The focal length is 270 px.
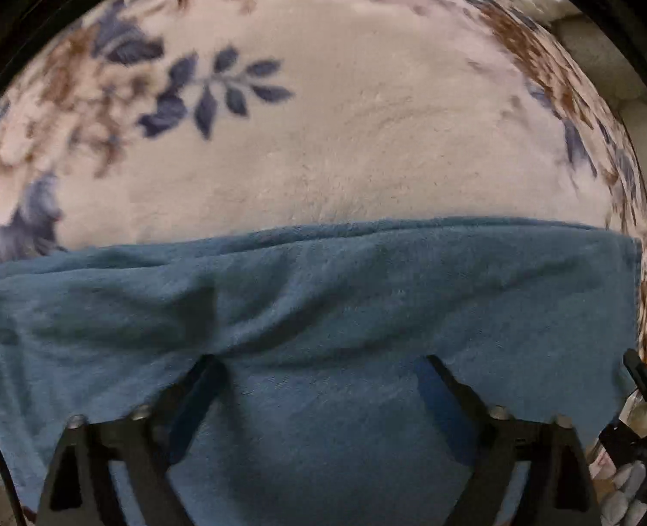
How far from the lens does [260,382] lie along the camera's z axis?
0.107 metres

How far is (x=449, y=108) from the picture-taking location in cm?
10.7

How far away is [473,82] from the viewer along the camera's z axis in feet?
0.364

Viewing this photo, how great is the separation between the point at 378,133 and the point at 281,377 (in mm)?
114

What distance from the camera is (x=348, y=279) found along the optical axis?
0.099m

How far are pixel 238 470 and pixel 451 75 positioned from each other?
238mm

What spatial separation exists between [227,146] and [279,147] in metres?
0.021

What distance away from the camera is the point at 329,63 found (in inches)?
3.90

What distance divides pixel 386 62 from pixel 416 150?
53mm

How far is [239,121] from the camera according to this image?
9.5 centimetres

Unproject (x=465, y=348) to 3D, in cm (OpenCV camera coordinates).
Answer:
(6.9, 4.0, 10.9)

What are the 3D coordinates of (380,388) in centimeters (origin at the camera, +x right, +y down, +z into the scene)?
(2.6, 5.7, 10.9)

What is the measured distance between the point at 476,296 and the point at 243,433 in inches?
5.02

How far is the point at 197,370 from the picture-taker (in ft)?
0.289

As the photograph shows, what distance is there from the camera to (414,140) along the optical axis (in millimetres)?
104

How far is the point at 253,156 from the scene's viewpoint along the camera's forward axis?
0.313ft

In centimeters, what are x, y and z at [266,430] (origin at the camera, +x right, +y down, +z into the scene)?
(-2.6, 7.8, 10.3)

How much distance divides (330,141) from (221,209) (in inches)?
2.01
